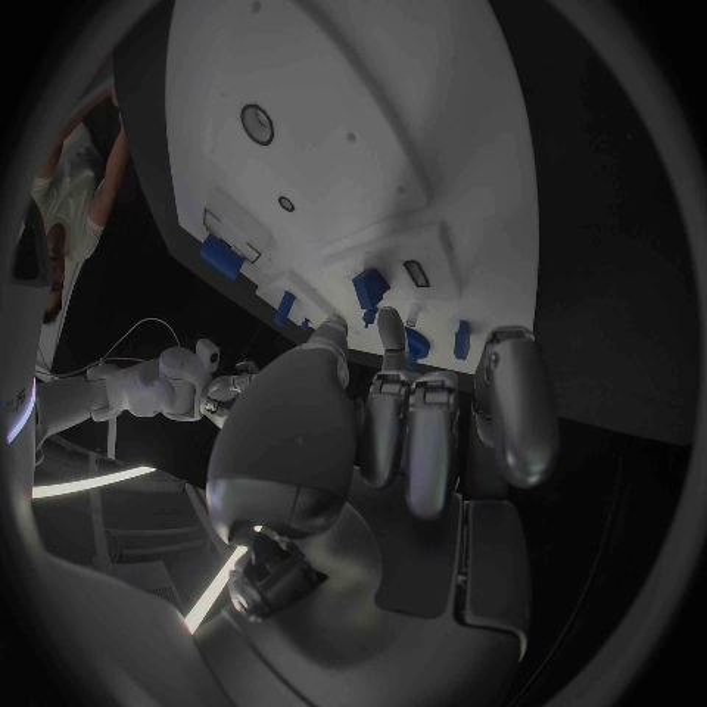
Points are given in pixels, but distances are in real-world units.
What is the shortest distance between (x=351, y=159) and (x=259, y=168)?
66 mm

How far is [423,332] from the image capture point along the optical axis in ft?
0.722

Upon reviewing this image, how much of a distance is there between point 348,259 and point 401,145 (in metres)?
0.090

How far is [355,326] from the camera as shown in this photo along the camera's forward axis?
30.3 cm

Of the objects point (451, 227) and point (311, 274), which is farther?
point (311, 274)

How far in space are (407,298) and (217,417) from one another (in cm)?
33.5

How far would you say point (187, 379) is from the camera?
263 millimetres

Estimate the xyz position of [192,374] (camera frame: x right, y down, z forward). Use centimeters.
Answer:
(-27.3, 2.9, 26.7)

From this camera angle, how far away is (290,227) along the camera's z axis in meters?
0.142

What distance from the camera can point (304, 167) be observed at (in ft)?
0.293

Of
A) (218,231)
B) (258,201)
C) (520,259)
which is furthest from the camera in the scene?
(218,231)

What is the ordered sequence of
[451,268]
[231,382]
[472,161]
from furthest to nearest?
[231,382] > [451,268] > [472,161]

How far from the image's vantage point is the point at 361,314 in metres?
0.254

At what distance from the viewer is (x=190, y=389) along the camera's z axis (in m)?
0.271

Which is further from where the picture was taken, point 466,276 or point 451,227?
point 466,276

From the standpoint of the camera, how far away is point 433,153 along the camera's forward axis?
0.220 ft

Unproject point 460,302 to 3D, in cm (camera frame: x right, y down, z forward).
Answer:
(8.4, -3.3, 14.6)

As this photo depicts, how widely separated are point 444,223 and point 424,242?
0.047 ft

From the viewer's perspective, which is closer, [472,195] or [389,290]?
[472,195]

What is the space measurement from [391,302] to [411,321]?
35mm

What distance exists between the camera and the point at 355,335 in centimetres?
34.0

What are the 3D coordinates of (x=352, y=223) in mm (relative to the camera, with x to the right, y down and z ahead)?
(-2, -65, 115)

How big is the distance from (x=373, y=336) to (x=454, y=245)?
21.3 centimetres
